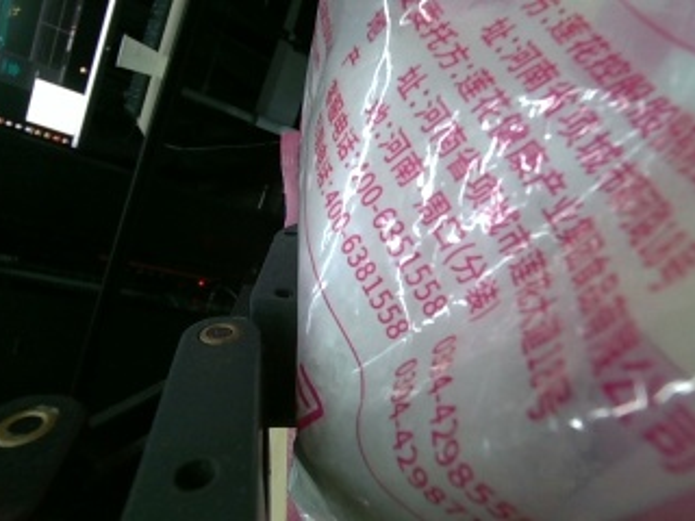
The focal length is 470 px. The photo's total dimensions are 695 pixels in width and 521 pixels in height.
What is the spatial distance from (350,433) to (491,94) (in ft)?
0.180

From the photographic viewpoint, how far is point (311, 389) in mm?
80

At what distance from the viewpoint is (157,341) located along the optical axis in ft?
5.431

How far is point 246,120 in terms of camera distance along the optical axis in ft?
5.361

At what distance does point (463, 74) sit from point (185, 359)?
61 millimetres

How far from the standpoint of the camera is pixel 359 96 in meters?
0.074

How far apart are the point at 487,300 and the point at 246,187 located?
2008mm

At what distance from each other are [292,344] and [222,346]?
0.015 meters

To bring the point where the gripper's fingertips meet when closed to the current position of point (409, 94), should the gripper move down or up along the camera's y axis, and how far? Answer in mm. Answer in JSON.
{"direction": "up", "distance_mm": 20}

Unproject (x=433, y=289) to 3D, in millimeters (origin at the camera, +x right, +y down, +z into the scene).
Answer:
(12, 4, 67)

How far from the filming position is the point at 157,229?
1.675 metres

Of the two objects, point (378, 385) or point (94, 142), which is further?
point (94, 142)

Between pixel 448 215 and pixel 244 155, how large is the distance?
192.5 cm

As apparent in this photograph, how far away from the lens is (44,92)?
4.990 feet

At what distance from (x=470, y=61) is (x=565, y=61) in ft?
0.042

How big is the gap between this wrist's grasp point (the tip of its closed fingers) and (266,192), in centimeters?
201.8

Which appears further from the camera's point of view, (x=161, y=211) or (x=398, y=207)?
(x=161, y=211)

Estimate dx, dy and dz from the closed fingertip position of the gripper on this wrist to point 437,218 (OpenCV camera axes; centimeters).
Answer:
(0.5, -0.2, -4.0)

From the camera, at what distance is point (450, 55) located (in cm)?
6.8

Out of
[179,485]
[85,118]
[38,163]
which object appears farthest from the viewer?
[38,163]

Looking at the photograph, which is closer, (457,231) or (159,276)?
(457,231)

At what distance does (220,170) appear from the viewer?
1.895 metres

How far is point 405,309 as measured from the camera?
0.227ft

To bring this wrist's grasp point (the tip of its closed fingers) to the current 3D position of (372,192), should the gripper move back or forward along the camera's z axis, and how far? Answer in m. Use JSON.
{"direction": "back", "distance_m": 0.035}

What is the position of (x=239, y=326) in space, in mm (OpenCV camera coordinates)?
(-20, 12, 87)

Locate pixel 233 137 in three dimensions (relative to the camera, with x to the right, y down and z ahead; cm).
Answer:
(-42.9, -46.3, 179.1)

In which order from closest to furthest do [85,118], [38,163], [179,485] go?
[179,485] < [85,118] < [38,163]
